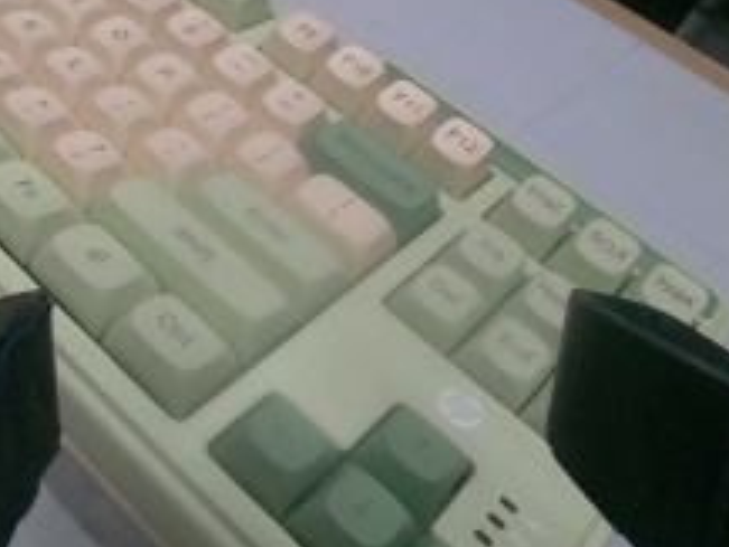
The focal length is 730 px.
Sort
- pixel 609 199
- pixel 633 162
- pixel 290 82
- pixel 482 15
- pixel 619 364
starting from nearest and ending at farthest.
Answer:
pixel 619 364 < pixel 290 82 < pixel 609 199 < pixel 633 162 < pixel 482 15

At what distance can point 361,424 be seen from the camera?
14.7 centimetres

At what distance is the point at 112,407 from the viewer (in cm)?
13.1

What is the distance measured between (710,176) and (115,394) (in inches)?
11.28

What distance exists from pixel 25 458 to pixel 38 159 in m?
0.10

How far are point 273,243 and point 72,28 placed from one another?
0.297ft

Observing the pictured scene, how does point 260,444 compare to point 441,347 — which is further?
point 441,347

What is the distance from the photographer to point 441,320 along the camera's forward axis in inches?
6.56

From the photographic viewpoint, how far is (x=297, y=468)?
0.418 ft

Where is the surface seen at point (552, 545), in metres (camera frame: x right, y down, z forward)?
(0.036, 0.052, 0.145)

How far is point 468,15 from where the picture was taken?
365 mm

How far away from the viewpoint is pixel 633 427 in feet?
0.29

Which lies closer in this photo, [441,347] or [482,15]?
[441,347]

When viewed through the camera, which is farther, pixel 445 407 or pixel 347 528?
pixel 445 407

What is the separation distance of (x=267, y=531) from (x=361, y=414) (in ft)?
0.11

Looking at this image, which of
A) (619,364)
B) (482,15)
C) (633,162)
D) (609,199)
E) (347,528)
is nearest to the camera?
(619,364)

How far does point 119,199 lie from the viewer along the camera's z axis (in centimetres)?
15.4

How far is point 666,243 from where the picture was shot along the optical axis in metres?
0.29

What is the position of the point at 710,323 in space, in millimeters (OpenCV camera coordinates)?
(87, 13, 203)

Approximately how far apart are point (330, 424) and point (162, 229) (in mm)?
54

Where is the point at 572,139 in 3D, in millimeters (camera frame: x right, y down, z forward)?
(82, -54, 317)

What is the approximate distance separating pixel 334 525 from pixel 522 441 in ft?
0.17

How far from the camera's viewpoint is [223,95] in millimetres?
190
